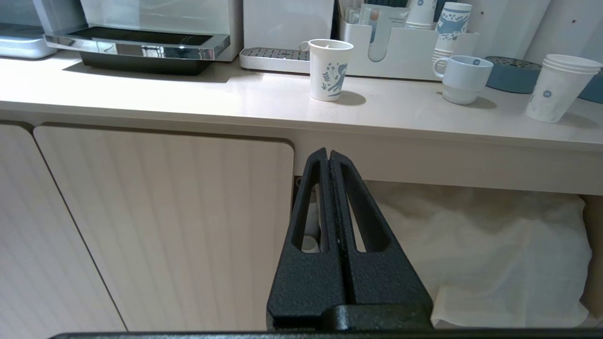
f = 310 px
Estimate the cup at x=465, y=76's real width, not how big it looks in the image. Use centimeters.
9.3 cm

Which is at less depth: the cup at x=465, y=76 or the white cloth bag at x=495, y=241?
The cup

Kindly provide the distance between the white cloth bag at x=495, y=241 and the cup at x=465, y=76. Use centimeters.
43.5 cm

